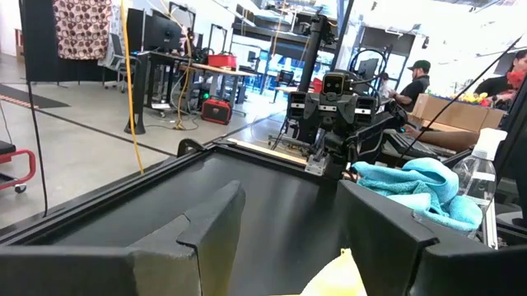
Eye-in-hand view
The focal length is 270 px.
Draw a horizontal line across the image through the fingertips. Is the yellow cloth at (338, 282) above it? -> No.
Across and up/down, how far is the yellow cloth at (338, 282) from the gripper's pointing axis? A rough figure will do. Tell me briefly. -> Move the gripper 46 mm right and 110 mm down.
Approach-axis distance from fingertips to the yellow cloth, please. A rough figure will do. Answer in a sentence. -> The approach depth from the fingertips to the yellow cloth is about 62 mm.
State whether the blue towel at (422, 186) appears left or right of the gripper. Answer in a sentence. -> Relative to the gripper, the blue towel is on the right.
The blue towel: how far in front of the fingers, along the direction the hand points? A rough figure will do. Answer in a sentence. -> The forward distance from the fingertips along the approach axis to the blue towel is 292 mm.
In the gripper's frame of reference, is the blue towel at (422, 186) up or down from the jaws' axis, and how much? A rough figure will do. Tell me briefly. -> Move the gripper 147 mm down.
